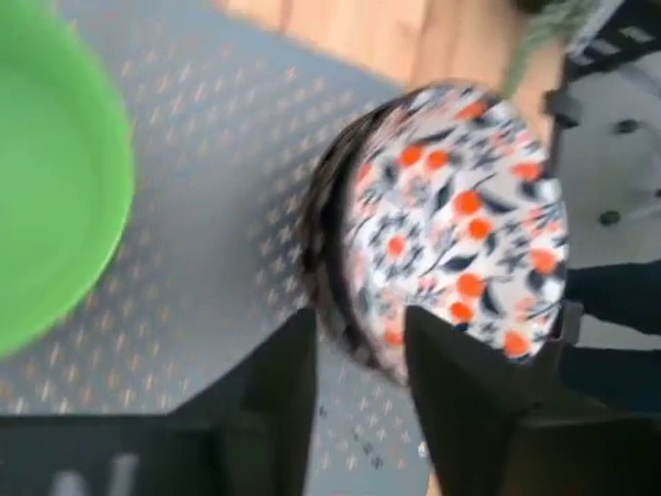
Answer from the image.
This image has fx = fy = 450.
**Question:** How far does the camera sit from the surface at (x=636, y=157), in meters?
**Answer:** 1.890

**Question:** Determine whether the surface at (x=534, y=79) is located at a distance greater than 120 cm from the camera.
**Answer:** nope

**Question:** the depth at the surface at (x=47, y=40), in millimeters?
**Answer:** 136

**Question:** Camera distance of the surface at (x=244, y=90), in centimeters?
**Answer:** 21.0

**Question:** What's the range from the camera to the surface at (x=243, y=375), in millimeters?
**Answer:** 69

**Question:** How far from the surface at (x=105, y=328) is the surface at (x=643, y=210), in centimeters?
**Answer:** 221.0

